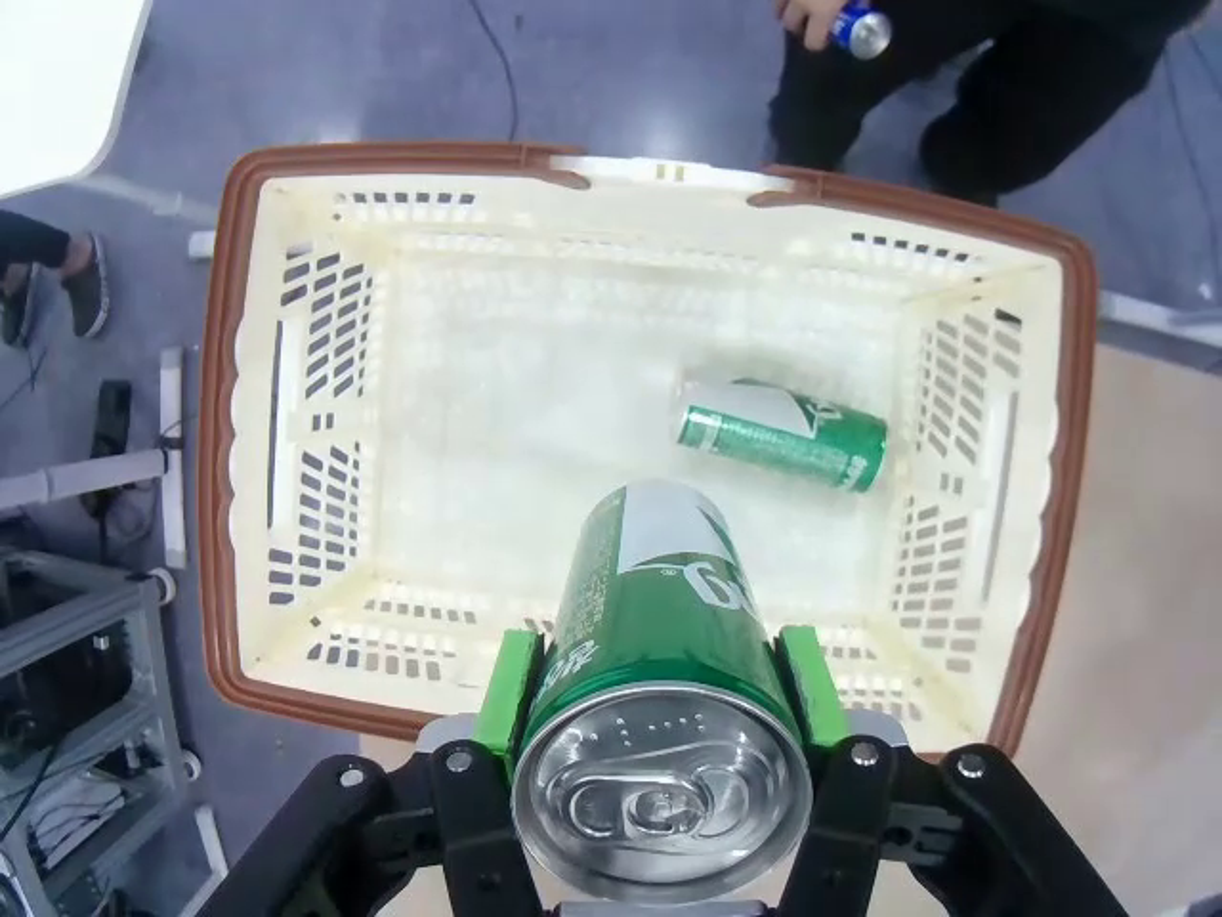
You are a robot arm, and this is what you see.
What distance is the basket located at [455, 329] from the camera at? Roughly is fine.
18 inches.
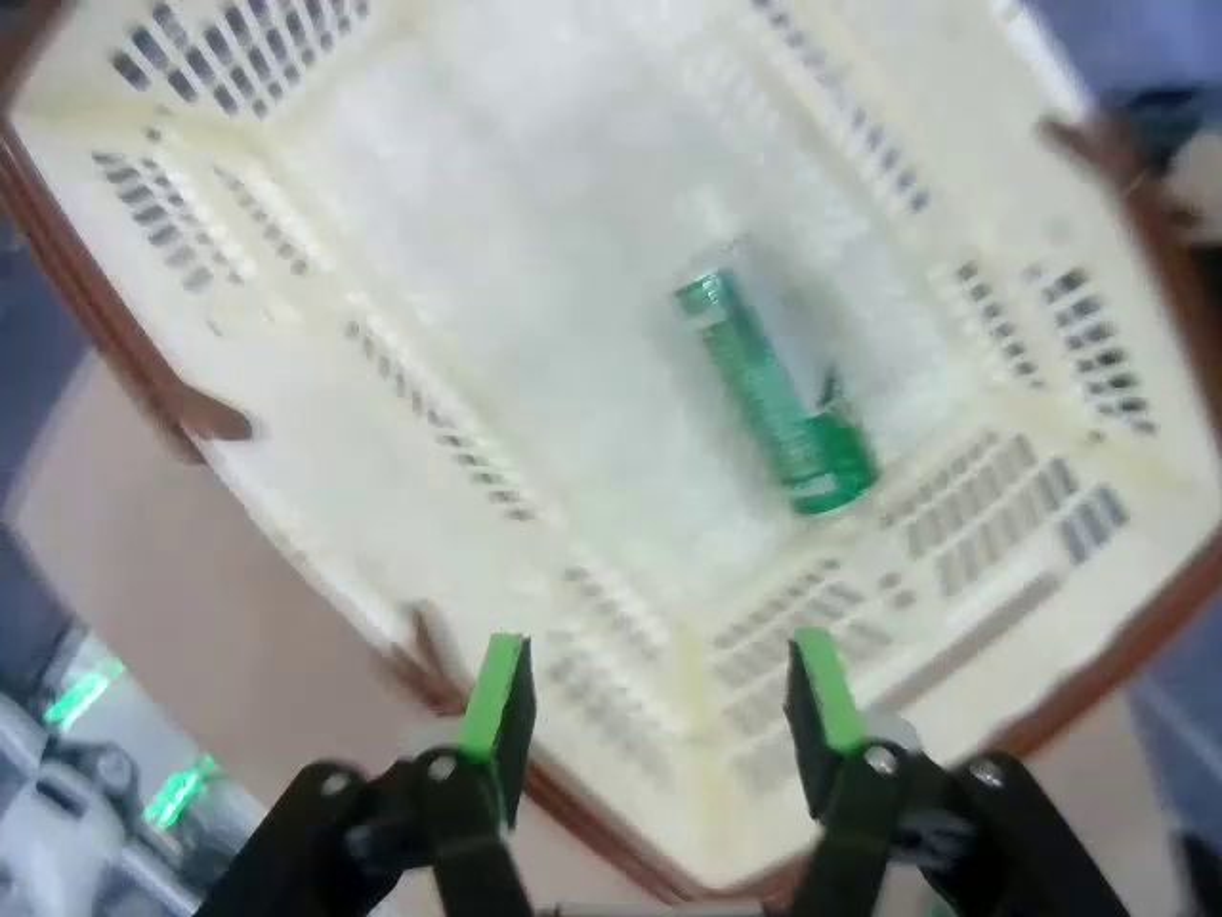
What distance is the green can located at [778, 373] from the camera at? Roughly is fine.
12 inches.
